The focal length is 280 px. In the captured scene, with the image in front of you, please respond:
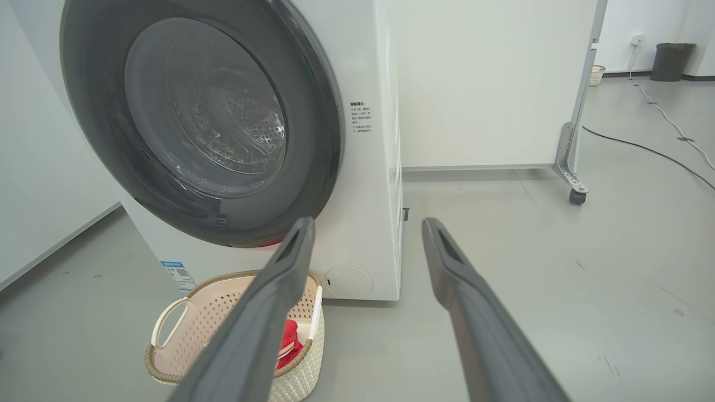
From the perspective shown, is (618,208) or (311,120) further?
(618,208)

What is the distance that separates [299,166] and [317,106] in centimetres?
10.0

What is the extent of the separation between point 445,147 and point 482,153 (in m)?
0.137

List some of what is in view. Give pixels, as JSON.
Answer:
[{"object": "dark bin", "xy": [672, 62]}]

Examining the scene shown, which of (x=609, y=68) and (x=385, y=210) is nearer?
(x=385, y=210)

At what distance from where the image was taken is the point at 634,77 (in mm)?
2329

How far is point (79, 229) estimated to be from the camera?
1.034m

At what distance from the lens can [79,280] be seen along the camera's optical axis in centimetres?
88.2

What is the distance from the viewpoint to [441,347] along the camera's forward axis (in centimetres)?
56.0

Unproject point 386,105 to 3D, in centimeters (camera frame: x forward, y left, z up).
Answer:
(41.5, -4.5, 16.8)

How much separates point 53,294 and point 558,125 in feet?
5.726

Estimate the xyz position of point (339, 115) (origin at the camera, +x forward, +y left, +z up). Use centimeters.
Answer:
(37.7, 2.3, 13.9)

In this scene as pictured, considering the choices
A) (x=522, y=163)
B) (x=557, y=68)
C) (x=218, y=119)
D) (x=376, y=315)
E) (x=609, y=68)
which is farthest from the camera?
(x=609, y=68)

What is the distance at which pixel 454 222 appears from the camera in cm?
91.1

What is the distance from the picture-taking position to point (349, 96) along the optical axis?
39.6cm

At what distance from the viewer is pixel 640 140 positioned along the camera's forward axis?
125.8 centimetres

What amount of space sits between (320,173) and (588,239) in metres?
0.806

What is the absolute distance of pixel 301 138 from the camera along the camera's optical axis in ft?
1.335
